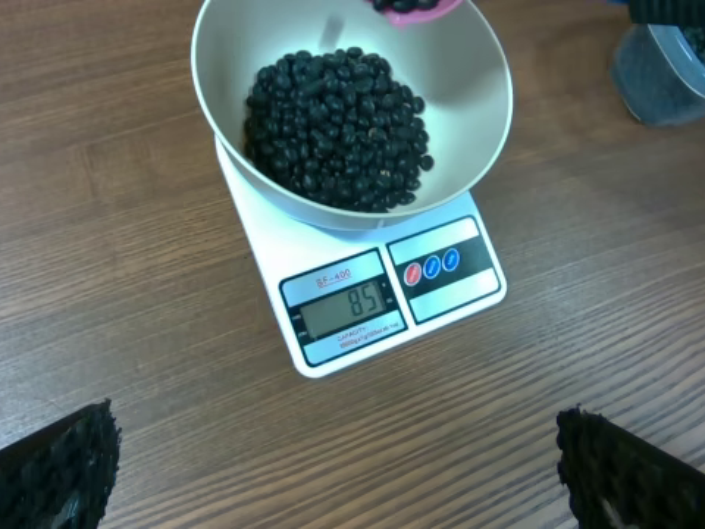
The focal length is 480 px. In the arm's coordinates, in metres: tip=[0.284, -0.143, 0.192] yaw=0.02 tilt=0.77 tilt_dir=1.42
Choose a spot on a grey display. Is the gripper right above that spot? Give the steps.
Grey display: at (356, 303)
Going straight down, the gripper lands at: (290, 419)
Gap right in the image ≈ 0.036 m
Gap up in the image ≈ 0.069 m
Image right, in the arm's axes = (cos(yaw), sin(yaw)) = (cos(0.02), sin(0.02)) = (1.000, 0.020)
Image up, in the arm's axes = (-sin(yaw), cos(yaw)) = (-0.020, 1.000)
Move = gap right × image right + gap up × image up = 0.036 × (1.000, 0.020) + 0.069 × (-0.020, 1.000) = (0.035, 0.070) m
New position = tip + move = (0.284, -0.143) + (0.035, 0.070) = (0.319, -0.073) m
Length of the move = √(0.035² + 0.070²) = 0.078 m
Lined up (within 0.02 m)? 0.078 ≥ 0.02, so no
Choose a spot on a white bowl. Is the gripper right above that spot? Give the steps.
White bowl: at (444, 53)
Going straight down, the gripper lands at: (290, 419)
Gap right in the image ≈ 0.080 m
Gap up in the image ≈ 0.219 m
Image right, in the arm's axes = (cos(yaw), sin(yaw)) = (cos(0.02), sin(0.02)) = (1.000, 0.020)
Image up, in the arm's axes = (-sin(yaw), cos(yaw)) = (-0.020, 1.000)
Move = gap right × image right + gap up × image up = 0.080 × (1.000, 0.020) + 0.219 × (-0.020, 1.000) = (0.076, 0.221) m
New position = tip + move = (0.284, -0.143) + (0.076, 0.221) = (0.360, 0.078) m
Length of the move = √(0.076² + 0.221²) = 0.234 m
Lined up (within 0.02 m)? 0.234 ≥ 0.02, so no
